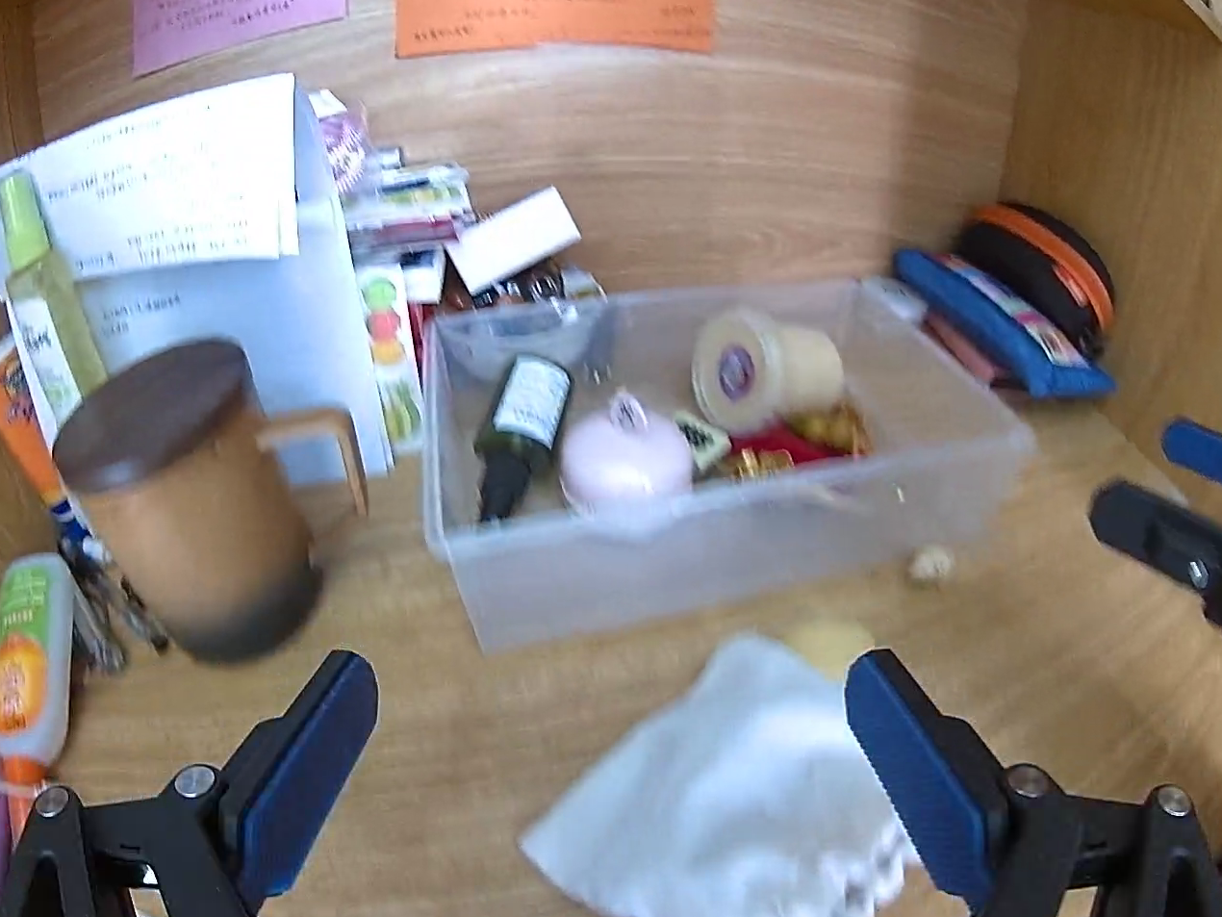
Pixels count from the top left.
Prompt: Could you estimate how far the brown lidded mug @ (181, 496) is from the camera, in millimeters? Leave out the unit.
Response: 158

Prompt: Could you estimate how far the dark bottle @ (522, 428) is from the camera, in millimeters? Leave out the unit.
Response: 271

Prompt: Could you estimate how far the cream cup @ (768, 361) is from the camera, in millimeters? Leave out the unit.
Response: 281

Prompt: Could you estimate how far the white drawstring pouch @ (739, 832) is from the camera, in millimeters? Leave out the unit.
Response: 128

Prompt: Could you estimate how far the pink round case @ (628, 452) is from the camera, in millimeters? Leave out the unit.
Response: 259

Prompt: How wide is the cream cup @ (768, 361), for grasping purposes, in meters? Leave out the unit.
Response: 0.060

